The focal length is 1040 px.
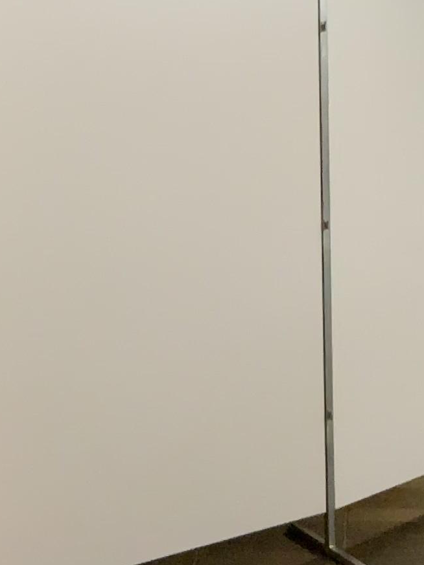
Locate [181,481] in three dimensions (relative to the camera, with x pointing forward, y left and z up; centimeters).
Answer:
(308, 9, -57)

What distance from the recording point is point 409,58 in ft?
10.6

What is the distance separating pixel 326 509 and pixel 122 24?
64.6 inches

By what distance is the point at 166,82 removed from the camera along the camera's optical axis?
283 centimetres

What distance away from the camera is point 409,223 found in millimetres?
3340

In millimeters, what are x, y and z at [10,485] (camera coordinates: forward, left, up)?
(2851, 524, -529)

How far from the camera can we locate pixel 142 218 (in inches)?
113

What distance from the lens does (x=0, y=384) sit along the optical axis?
9.14ft

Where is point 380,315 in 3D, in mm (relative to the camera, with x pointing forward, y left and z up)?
(3332, -539, -108)

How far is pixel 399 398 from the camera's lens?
11.3ft

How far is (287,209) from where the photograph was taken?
309 centimetres

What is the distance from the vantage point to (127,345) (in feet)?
9.60

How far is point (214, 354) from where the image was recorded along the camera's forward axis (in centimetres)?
306
